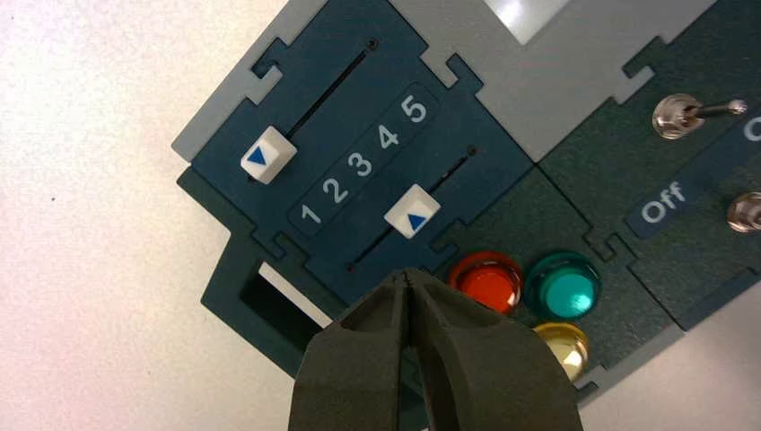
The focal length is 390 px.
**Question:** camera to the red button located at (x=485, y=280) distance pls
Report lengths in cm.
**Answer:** 16.1 centimeters

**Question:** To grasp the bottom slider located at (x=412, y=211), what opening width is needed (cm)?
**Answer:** 1.9 centimeters

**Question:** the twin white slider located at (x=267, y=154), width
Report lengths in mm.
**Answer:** 19 millimeters

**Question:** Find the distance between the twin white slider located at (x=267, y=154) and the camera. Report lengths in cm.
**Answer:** 14.1 centimeters

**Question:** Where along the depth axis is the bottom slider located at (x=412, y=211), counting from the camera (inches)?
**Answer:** 5.8 inches

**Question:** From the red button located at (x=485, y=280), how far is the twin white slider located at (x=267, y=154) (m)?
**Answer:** 0.100 meters

